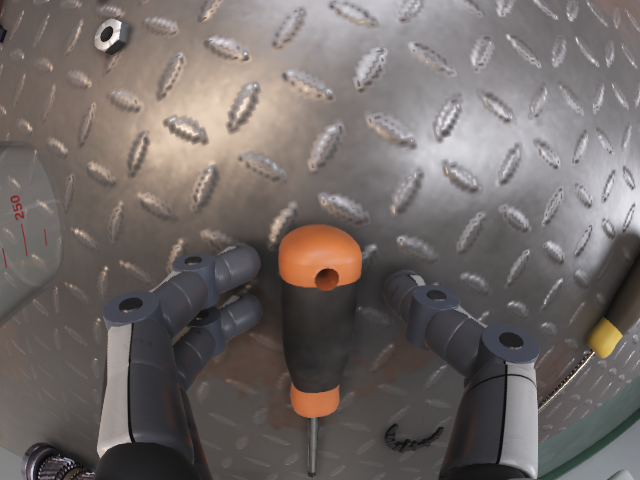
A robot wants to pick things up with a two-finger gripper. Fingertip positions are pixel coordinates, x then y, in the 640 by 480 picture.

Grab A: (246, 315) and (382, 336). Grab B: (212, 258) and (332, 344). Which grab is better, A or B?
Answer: A

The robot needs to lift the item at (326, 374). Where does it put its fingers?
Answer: [[261, 322], [371, 324]]

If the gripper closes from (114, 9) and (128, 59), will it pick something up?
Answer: Yes

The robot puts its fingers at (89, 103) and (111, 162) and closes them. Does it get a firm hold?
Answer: No

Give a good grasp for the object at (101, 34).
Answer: [[95, 72], [134, 4]]

